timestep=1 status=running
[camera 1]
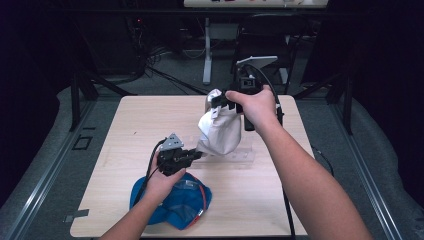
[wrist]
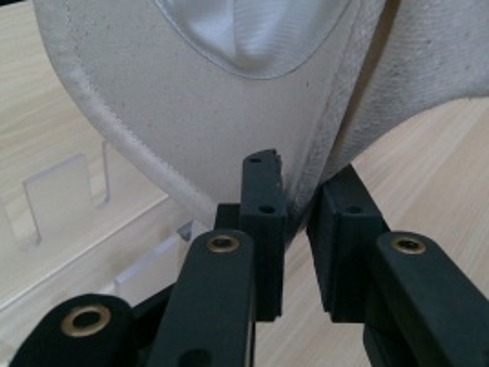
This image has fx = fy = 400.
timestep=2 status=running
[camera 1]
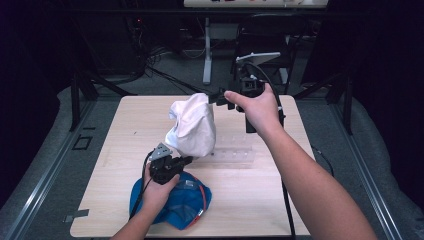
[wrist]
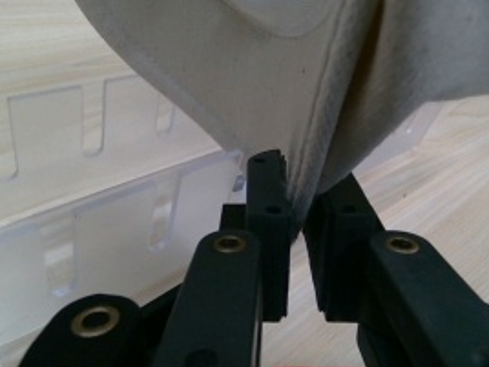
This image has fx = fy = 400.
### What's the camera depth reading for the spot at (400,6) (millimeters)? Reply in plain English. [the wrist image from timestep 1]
It's about 69 mm away.

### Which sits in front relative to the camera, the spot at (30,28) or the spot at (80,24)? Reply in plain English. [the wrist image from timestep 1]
Looks like the spot at (80,24).

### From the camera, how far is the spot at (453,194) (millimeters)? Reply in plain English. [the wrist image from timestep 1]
About 291 mm from the camera.

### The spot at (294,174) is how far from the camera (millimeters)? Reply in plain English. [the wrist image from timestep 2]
It's 95 mm away.

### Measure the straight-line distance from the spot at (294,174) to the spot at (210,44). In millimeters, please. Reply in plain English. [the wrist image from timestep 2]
It comes to 61 mm.

